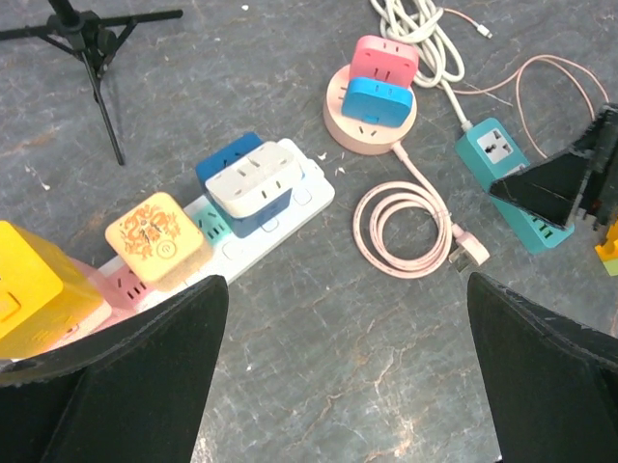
For the teal power strip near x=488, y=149, the stationary target, which direction must the pink plastic plug near x=385, y=58 be moved horizontally in the image?
=> Right.
The teal power strip is the target. Which way does the blue plastic plug near x=377, y=103 have to move in the image to reach it, right or left?
=> Right.
Suppose the fingers open to 140 millimeters. Is the blue plastic plug near x=377, y=103 too wide to slip between them? Reply YES or NO.
=> NO.
To bring the pink plastic plug near x=385, y=58 over to the teal power strip, does the robot need to move it down or up in the image?
=> Down.
